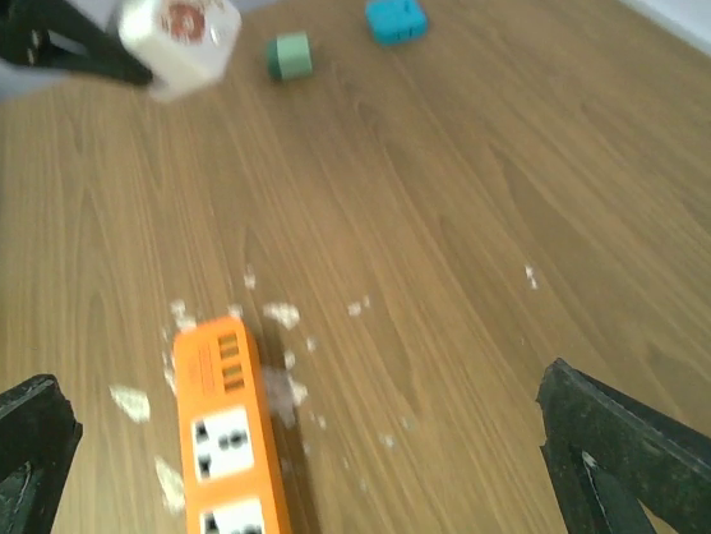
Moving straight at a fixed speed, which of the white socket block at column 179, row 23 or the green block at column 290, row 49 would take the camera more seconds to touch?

the green block

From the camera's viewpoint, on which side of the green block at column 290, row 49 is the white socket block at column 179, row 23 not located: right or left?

right

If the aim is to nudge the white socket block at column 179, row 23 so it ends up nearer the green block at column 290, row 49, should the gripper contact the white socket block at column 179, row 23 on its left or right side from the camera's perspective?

left

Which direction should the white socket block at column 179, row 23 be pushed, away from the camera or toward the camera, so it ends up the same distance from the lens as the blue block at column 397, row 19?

away from the camera

